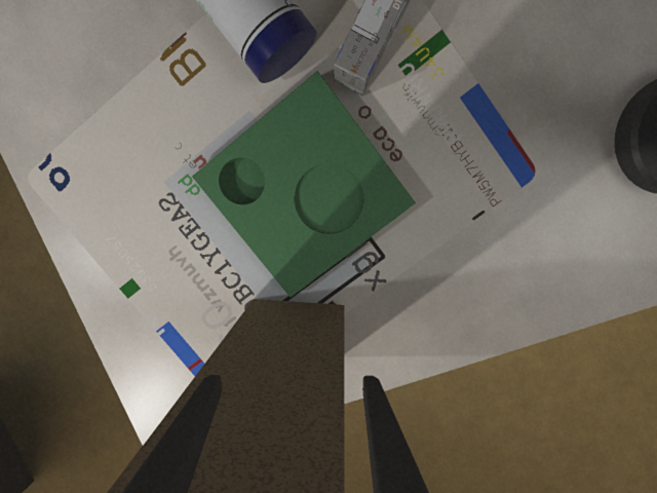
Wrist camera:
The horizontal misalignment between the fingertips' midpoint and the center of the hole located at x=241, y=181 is 0.084 metres.
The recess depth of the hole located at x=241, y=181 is 0.013 metres.
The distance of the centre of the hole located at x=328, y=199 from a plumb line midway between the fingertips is 0.042 metres.
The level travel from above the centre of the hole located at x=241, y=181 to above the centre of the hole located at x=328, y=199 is 0.068 metres.
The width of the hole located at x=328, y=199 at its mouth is 0.054 metres.
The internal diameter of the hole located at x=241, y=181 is 0.036 metres.
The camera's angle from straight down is 10°.
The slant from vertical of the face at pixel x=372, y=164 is 90°.
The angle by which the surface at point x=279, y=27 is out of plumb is 78°.
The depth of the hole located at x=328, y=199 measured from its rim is 0.004 metres.
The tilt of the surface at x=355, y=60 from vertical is 90°.
